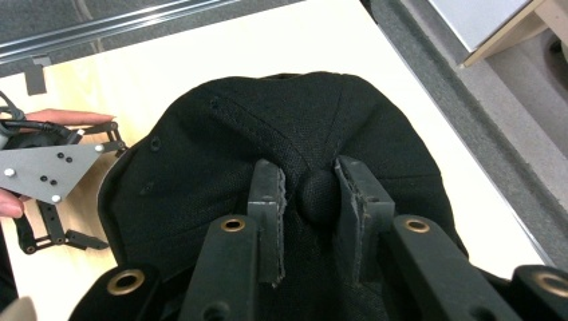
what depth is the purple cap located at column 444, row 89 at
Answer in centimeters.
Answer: Not in this picture.
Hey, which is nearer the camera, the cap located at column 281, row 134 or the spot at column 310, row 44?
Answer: cap located at column 281, row 134
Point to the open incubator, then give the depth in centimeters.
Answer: No open incubator visible.
